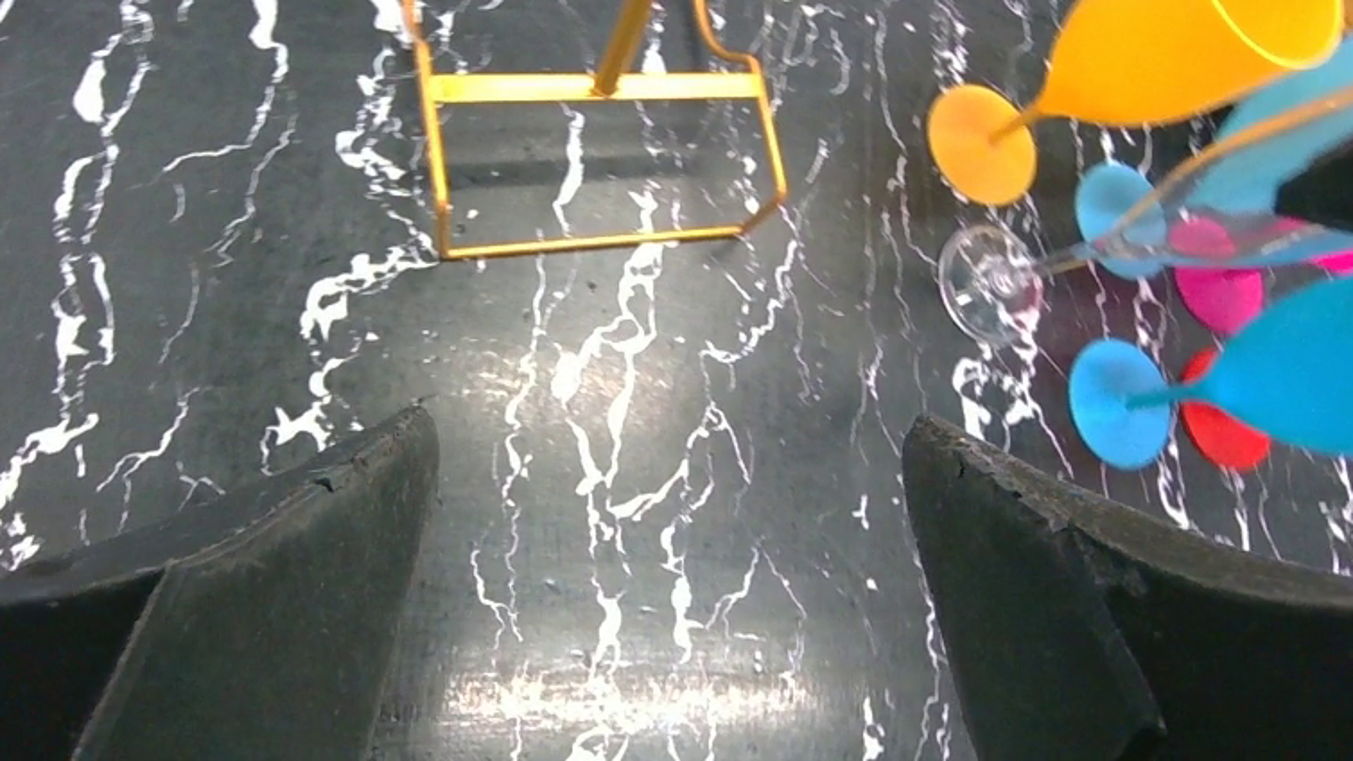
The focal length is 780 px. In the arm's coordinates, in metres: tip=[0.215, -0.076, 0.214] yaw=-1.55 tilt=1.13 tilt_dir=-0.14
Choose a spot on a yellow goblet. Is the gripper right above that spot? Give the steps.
Yellow goblet: at (1210, 15)
Spot straight below the gripper: (525, 479)
Offset right in the image ≈ 0.226 m
Offset up in the image ≈ 0.168 m
Image right, in the arm's axes = (cos(yaw), sin(yaw)) = (cos(-1.55), sin(-1.55)) = (0.021, -1.000)
Image up, in the arm's axes = (-sin(yaw), cos(yaw)) = (1.000, 0.021)
Move = offset right × image right + offset up × image up = 0.226 × (0.021, -1.000) + 0.168 × (1.000, 0.021) = (0.173, -0.222) m
Goal = tip + move = (0.215, -0.076) + (0.173, -0.222) = (0.388, -0.298) m
Length of the move = √(0.173² + (-0.222)²) = 0.281 m
Lined up (within 0.02 m)? 0.281 ≥ 0.02, so no
